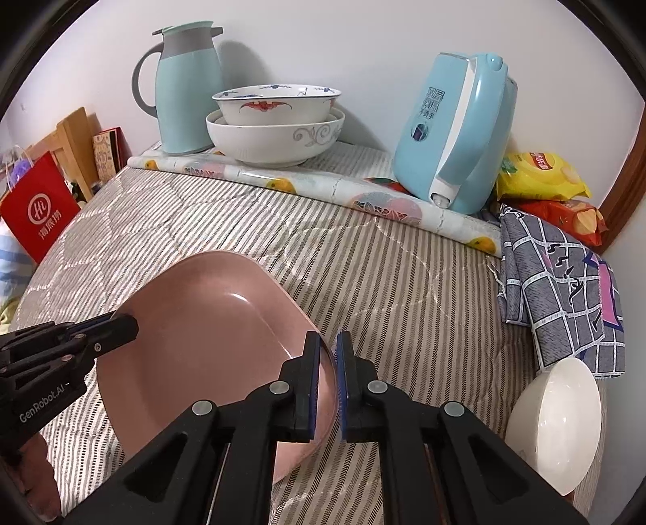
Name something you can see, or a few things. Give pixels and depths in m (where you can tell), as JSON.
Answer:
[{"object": "small white bowl", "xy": [557, 419]}, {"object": "checked cloth", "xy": [565, 290]}, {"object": "red bag", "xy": [36, 210]}, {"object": "teal thermos jug", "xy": [185, 89], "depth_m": 0.250}, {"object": "blue kettle", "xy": [456, 128]}]

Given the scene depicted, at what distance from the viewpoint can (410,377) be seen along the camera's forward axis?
174 millimetres

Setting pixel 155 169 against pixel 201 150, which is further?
pixel 201 150

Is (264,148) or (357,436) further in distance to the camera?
(264,148)

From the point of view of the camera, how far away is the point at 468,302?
219mm

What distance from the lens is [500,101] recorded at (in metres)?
0.136

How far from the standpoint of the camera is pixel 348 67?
0.962ft

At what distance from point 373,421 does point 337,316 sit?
0.446 feet

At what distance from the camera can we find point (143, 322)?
0.449ft

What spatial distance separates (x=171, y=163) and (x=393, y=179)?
0.333m

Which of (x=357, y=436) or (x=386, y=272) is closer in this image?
(x=357, y=436)

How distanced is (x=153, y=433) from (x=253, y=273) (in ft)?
0.429

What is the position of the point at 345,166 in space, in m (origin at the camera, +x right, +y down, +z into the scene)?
(0.025, -0.158, 0.337)

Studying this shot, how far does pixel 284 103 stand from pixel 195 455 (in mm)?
296

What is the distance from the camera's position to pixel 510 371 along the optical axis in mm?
176

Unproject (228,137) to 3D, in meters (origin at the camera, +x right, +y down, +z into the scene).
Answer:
(-0.117, -0.162, 0.242)

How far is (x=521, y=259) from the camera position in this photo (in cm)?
19.5

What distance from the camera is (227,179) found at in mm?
288
